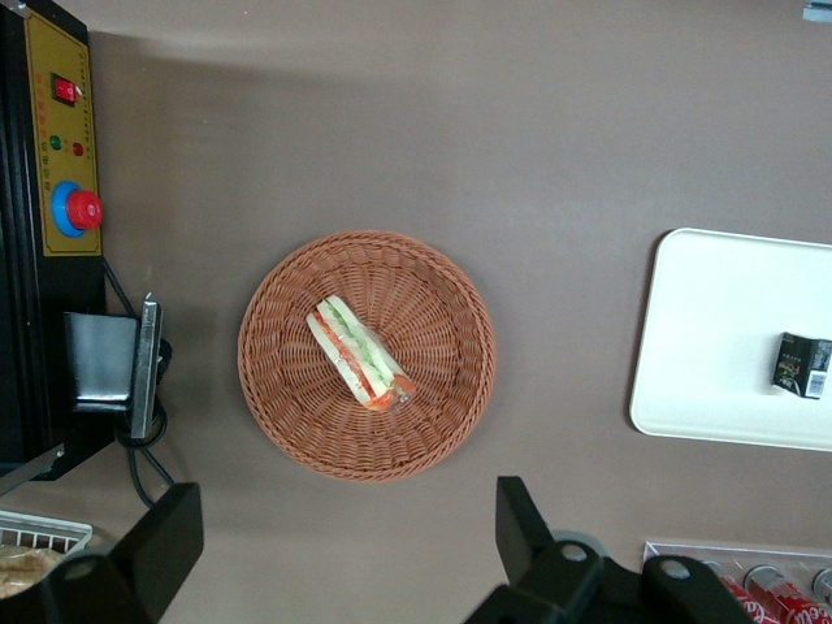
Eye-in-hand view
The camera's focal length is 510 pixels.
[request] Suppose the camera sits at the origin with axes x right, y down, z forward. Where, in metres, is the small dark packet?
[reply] (0.464, 0.059, 0.608)
